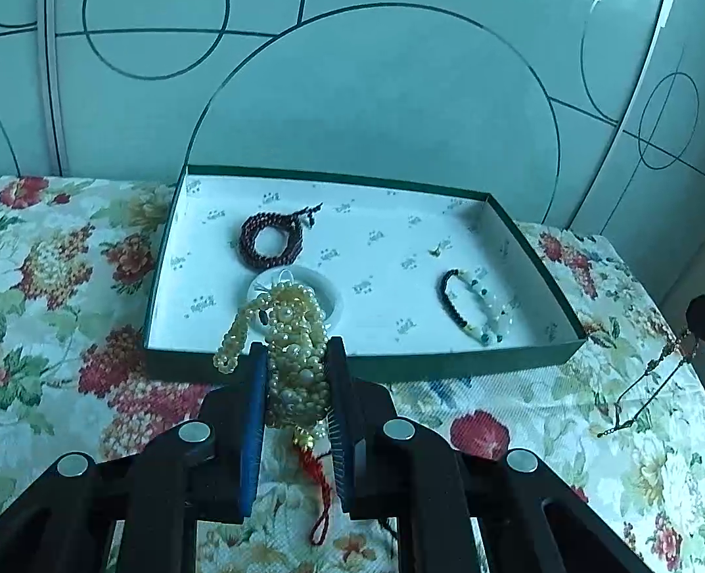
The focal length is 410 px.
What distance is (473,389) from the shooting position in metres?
0.28

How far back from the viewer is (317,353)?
121mm

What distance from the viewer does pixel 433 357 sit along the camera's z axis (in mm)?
251

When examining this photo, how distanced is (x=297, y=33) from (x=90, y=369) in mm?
340

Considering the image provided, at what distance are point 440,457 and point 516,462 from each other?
0.053 feet

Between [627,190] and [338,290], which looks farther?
[627,190]

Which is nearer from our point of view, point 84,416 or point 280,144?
point 84,416

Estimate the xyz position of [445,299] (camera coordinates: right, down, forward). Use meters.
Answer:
(0.079, 0.011, 0.337)

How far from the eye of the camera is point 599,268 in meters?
0.47

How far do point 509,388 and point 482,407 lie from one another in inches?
1.30

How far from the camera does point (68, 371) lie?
20.4 cm

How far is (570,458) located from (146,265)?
1.179ft

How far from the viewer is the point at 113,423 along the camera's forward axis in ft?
0.63

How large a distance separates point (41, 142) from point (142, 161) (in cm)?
13.5

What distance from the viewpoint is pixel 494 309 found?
34.1 centimetres

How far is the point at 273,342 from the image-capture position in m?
0.12

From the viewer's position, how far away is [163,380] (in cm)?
22.1

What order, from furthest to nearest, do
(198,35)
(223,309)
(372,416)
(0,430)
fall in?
(198,35)
(223,309)
(0,430)
(372,416)

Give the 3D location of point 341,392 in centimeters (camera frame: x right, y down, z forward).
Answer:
(-0.2, 2.6, 9.7)

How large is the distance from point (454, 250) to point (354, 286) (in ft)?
0.42

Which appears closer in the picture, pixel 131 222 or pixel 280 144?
pixel 131 222

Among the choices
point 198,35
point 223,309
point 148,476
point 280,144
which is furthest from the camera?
point 280,144

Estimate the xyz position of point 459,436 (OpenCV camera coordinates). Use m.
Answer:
(0.073, 0.100, 0.250)
